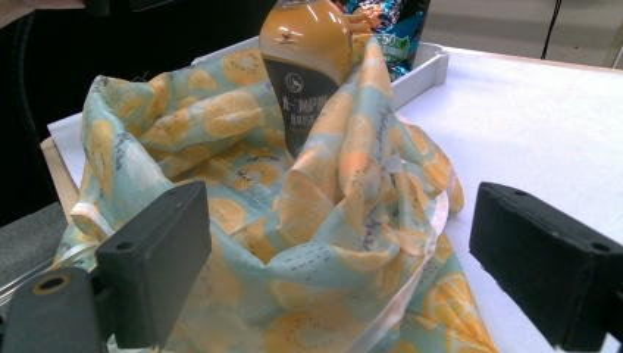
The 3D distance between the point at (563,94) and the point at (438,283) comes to 30 centimetres.
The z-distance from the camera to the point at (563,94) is 33 centimetres.
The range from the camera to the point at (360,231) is 13 centimetres.
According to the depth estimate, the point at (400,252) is 14 centimetres from the camera.
